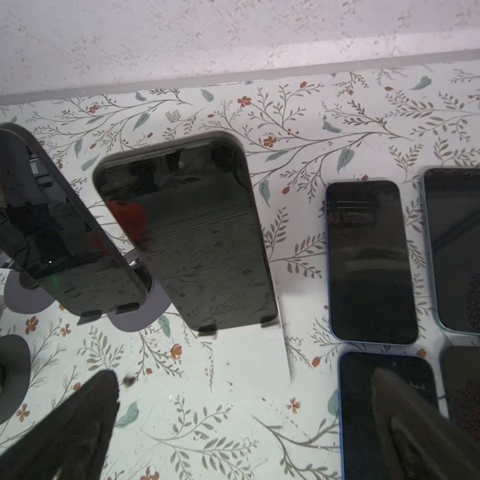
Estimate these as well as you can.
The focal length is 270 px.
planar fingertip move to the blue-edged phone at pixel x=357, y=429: Right by 86 mm, then down by 129 mm.
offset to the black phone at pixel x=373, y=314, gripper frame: Right by 112 mm, then down by 77 mm, then forward by 116 mm.
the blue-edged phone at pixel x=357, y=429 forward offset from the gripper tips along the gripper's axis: 57 mm.
